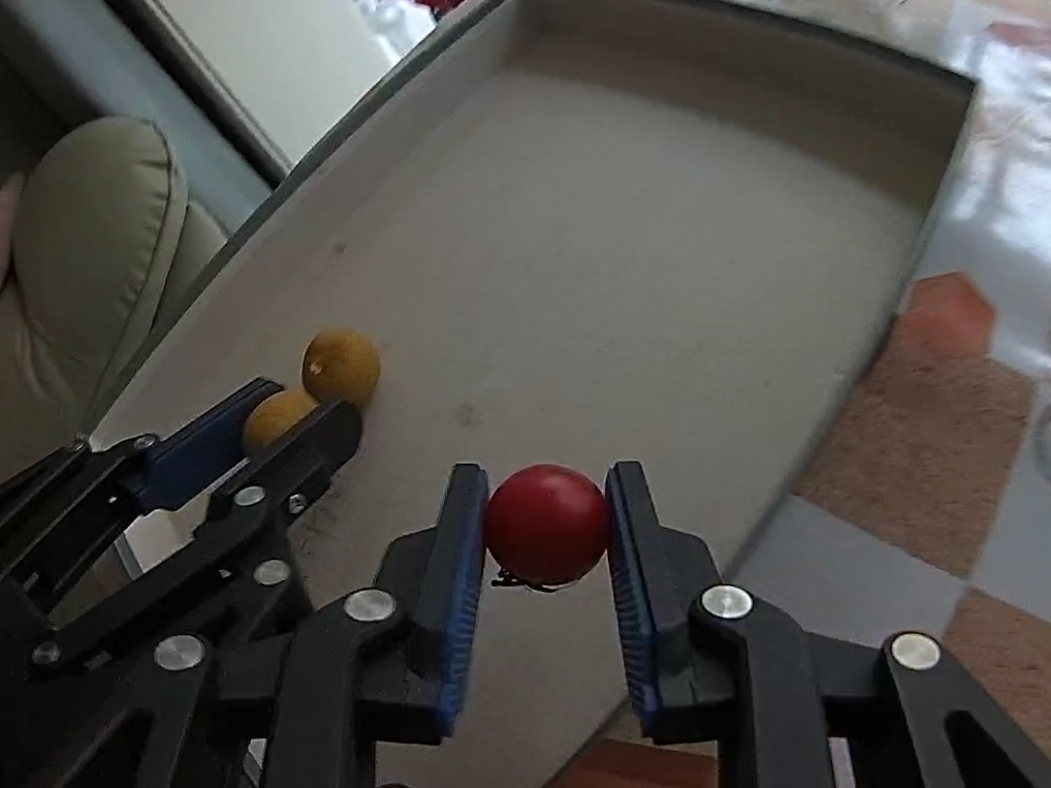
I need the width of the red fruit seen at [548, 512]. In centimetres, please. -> My estimate is 2.3 centimetres.
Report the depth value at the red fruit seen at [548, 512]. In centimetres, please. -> About 10.7 centimetres.
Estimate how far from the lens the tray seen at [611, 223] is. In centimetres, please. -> 21.5 centimetres, roughly.
